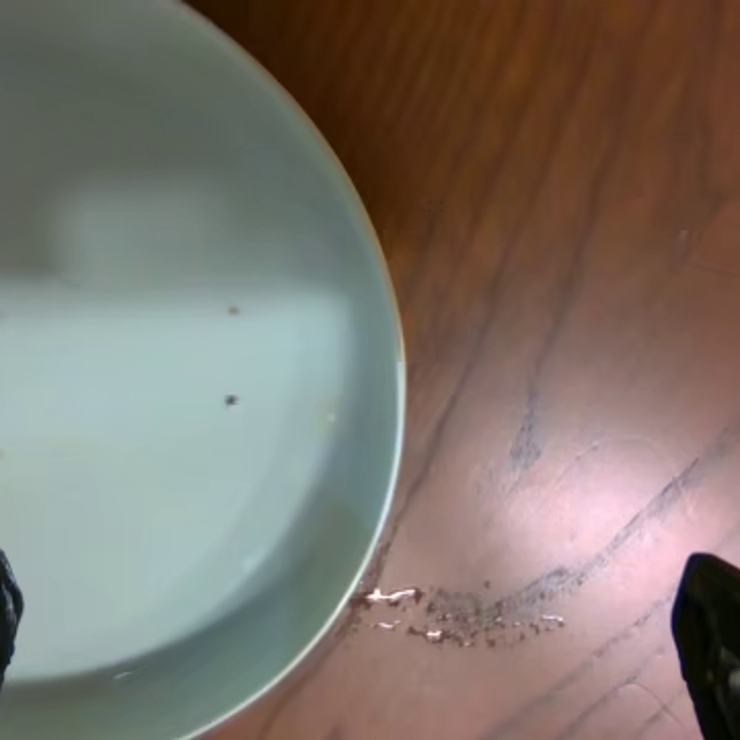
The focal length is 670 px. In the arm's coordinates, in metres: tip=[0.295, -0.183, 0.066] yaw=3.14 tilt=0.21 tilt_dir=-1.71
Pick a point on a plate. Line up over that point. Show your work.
Plate: pixel (44, 340)
Spot straight below the gripper: (330, 443)
Gap right in the picture ~ -0.066 m
Gap up in the picture ~ 0.026 m
Picture right, in the arm's axes = (cos(yaw), sin(yaw)) = (cos(3.14), sin(3.14)) = (-1.000, 0.002)
Picture up, in the arm's axes = (-sin(yaw), cos(yaw)) = (-0.002, -1.000)
Move = gap right * picture right + gap up * picture up = -0.066 * (-1.000, 0.002) + 0.026 * (-0.002, -1.000) = (0.066, -0.026) m
Goal = tip + move = (0.295, -0.183) + (0.066, -0.026) = (0.361, -0.209) m
Distance to move = sqrt(0.066**2 + (-0.026)**2) = 0.071 m
Lined up to begin with (within 0.02 m)? 0.071 >= 0.02, so no
